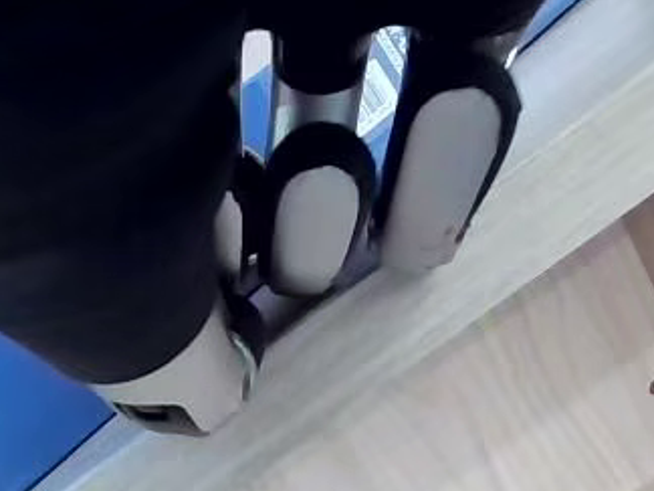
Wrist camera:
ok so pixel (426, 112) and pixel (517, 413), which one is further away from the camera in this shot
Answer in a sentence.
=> Of pixel (426, 112) and pixel (517, 413), the more remote from the camera is pixel (517, 413).
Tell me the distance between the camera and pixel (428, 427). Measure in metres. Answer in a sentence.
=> Relative to the camera, pixel (428, 427) sits at a depth of 0.391 m.
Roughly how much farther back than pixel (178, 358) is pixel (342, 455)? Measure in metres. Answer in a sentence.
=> The distance from the camera to pixel (342, 455) minus the distance to pixel (178, 358) comes out to 0.299 m.
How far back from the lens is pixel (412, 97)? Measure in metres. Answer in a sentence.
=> Pixel (412, 97) appears at a camera distance of 0.092 m.
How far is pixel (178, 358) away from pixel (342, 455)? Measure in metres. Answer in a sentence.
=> The distance from pixel (178, 358) to pixel (342, 455) is 0.323 m.
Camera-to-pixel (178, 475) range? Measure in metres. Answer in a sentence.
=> From the viewpoint of this photo, pixel (178, 475) is 0.105 m away.
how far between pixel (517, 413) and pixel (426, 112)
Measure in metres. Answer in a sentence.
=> As the crow flies, pixel (517, 413) to pixel (426, 112) is 0.361 m.
